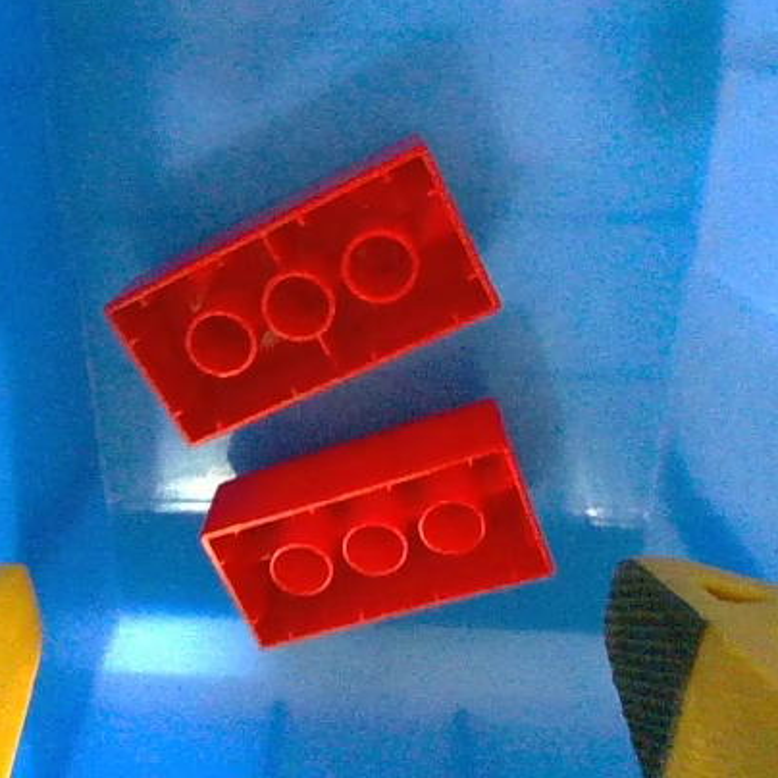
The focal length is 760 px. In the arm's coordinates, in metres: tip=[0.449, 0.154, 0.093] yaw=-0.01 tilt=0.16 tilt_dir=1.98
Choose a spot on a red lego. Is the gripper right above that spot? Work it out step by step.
Red lego: at (403, 518)
Going straight down, the gripper lands at: (343, 376)
Gap right in the image ≈ 0.012 m
Gap up in the image ≈ -0.023 m
Image right, in the arm's axes = (cos(yaw), sin(yaw)) = (cos(-0.01), sin(-0.01)) = (1.000, -0.010)
Image up, in the arm's axes = (-sin(yaw), cos(yaw)) = (0.010, 1.000)
Move = gap right * image right + gap up * image up = 0.012 * (1.000, -0.010) + (-0.023) * (0.010, 1.000) = (0.012, -0.023) m
Goal = tip + move = (0.449, 0.154) + (0.012, -0.023) = (0.461, 0.131) m
Length of the move = sqrt(0.012^2 + (-0.023)^2) = 0.026 m
Lined up (within 0.02 m)? 0.026 >= 0.02, so no
